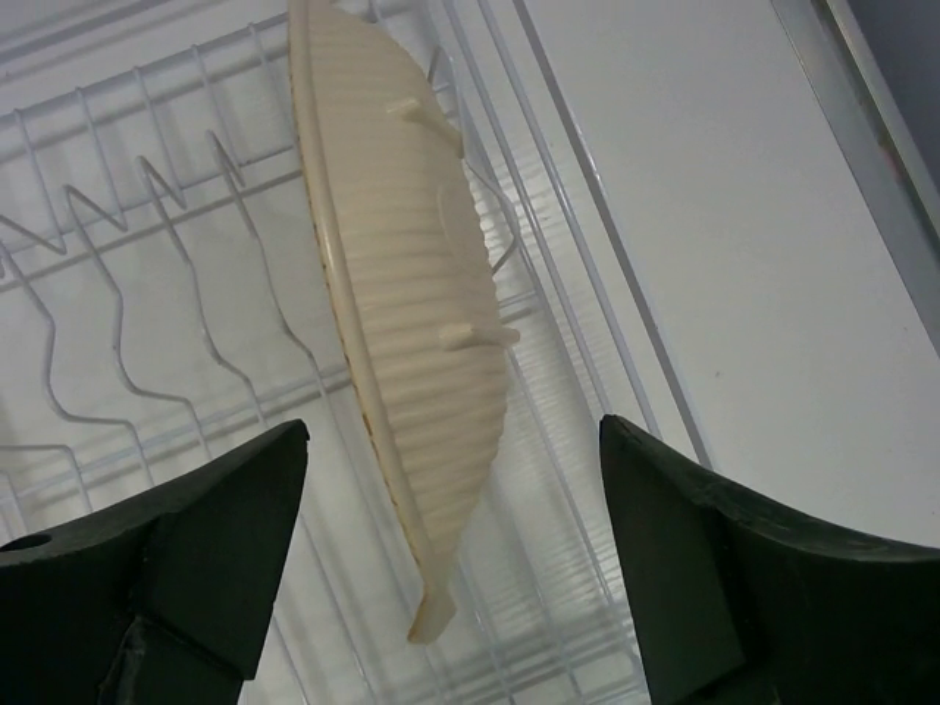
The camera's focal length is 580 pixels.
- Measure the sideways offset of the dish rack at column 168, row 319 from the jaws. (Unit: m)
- 0.149 meters to the left
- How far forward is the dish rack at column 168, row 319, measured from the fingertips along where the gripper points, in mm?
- 123 millimeters
